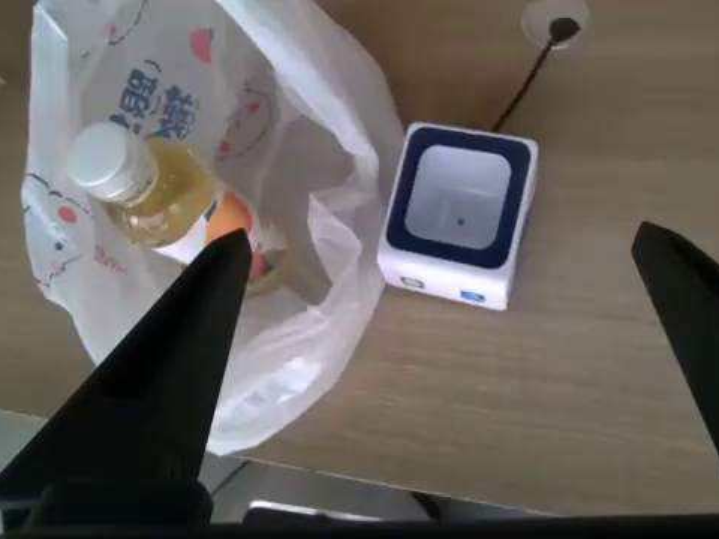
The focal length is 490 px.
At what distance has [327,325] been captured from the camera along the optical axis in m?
0.300

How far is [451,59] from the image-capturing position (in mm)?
424

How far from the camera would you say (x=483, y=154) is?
12.61 inches

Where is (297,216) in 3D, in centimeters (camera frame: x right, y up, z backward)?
(-5.1, 4.4, -41.3)

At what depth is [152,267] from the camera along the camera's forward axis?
366mm

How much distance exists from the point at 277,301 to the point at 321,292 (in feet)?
0.121

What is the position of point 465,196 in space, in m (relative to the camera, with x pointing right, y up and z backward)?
(0.071, 0.048, -0.321)

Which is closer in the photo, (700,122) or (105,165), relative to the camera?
(105,165)

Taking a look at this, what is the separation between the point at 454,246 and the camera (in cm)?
31.7

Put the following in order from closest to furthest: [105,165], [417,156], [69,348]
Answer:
1. [105,165]
2. [417,156]
3. [69,348]

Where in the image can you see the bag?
[298, 300]

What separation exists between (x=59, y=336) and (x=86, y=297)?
0.185 m

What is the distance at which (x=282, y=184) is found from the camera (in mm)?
429

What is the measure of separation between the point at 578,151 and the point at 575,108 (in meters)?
0.039

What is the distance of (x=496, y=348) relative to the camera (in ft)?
1.133

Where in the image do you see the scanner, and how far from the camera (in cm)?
[459,217], 32.1 cm

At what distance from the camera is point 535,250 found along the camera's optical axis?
35.7cm

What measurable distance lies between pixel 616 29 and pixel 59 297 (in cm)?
45.6

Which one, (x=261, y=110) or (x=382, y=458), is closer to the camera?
(x=382, y=458)
